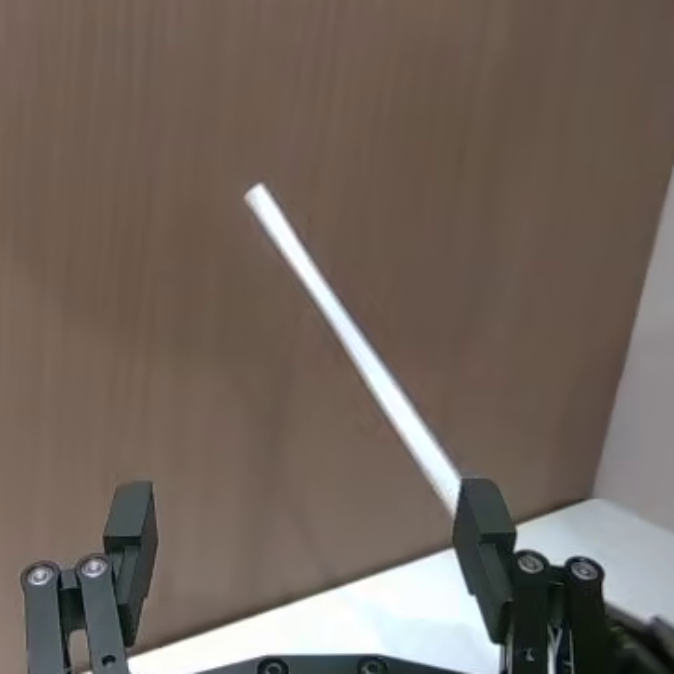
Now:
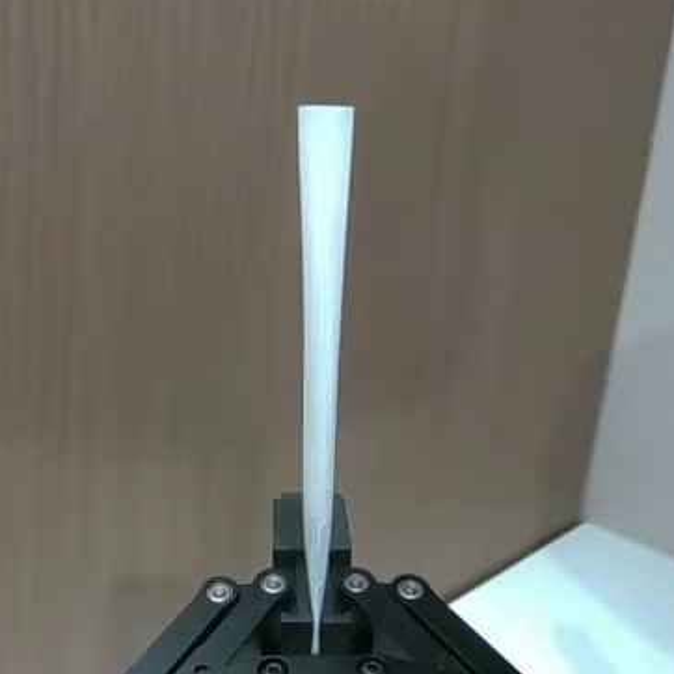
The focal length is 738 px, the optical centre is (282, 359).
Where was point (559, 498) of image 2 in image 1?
[571, 472]
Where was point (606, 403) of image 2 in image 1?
[622, 386]
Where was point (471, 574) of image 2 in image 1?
hidden
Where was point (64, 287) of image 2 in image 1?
[148, 213]
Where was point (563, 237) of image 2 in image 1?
[582, 224]
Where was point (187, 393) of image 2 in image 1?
[236, 313]
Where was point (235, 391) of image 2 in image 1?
[276, 318]
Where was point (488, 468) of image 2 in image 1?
[501, 427]
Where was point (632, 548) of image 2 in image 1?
[640, 525]
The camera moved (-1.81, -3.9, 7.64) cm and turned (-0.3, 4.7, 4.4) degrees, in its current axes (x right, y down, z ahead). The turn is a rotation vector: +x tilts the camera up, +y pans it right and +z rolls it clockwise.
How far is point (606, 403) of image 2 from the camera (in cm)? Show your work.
Match in image 1: (622, 386)
Lens distortion: small
Without the rotation = (622, 386) rotated by (0.3, -4.7, -4.4) degrees = (552, 358)
Disparity in x = 552 - 606 = -54 px
Pixels from centre = 552 - 282 = 270 px
Depth = (focal length * move right - pixels from centre * move ahead) / disparity = (738 * (-1.81) - 270 * 7.64) / (-54) = (-1335.78 - 2062.8) / (-54) = -3398.58 / (-54) = 62.9 cm
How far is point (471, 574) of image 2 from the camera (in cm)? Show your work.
Match in image 1: hidden, so can't triangulate
Estimated depth: about 57.2 cm
